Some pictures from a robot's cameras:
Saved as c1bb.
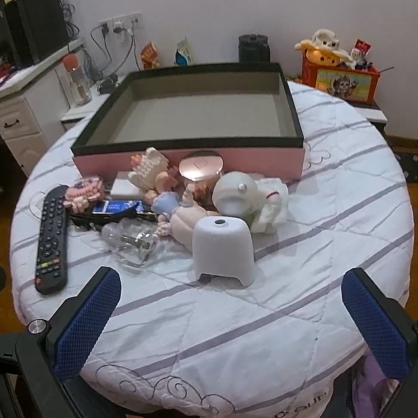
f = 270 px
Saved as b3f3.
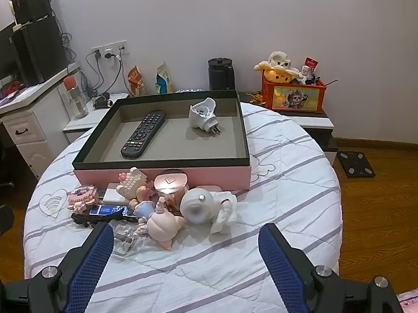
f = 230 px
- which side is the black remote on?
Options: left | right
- left
